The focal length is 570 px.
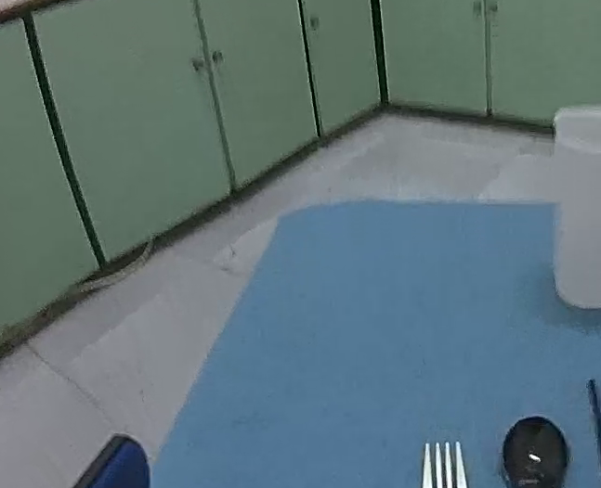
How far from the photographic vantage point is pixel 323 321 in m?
0.398

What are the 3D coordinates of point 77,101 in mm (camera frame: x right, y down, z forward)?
(-557, -354, 1307)

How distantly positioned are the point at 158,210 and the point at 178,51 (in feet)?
1.451

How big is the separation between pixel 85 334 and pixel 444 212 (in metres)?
1.092

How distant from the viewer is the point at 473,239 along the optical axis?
1.501 feet

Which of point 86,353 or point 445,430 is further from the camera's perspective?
point 86,353

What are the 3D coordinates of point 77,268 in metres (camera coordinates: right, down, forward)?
(-0.591, 0.056, 1.424)

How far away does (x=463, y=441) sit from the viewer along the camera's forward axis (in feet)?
0.932

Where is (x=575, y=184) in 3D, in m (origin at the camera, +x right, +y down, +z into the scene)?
(0.165, -0.039, 0.316)

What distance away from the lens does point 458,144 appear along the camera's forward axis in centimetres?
195.2

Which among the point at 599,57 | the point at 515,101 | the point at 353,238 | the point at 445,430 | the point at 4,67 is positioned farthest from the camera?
the point at 515,101

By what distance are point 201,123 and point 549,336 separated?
55.27 inches

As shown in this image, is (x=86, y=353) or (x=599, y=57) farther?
(x=599, y=57)

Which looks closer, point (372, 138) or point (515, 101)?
point (515, 101)

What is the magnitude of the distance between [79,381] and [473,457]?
110.2cm

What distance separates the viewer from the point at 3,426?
3.576 ft

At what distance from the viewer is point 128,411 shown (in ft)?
3.555

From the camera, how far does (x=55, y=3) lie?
3.897ft

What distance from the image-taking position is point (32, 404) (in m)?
1.143

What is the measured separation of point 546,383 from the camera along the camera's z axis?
0.307m

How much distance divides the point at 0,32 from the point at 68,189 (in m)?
0.435

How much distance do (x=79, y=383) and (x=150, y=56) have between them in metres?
0.840

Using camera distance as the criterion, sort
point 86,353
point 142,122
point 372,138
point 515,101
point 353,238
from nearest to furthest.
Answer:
point 353,238
point 86,353
point 142,122
point 515,101
point 372,138
